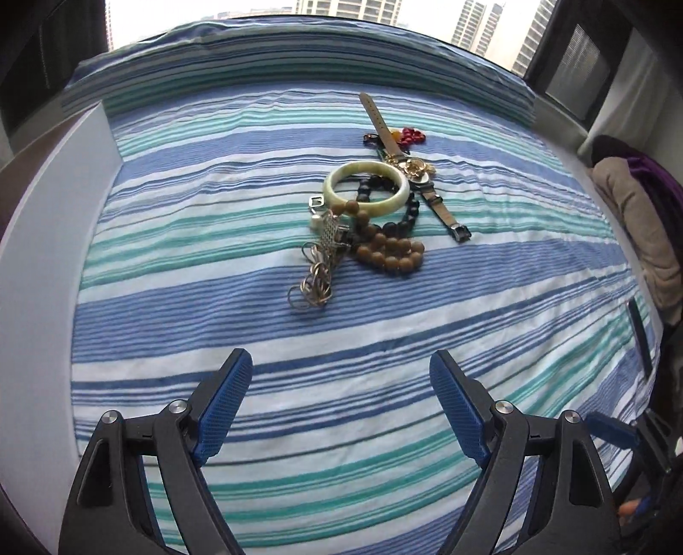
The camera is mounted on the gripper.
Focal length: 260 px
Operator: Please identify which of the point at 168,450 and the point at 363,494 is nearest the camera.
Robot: The point at 168,450.
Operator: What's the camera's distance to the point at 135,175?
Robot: Approximately 0.21 meters.
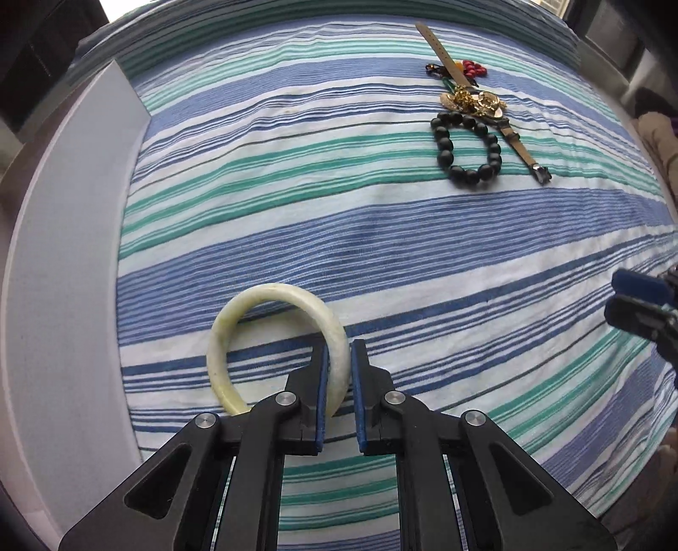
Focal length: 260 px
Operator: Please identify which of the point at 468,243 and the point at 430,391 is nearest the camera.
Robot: The point at 430,391.
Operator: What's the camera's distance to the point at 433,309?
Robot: Approximately 0.14 meters.
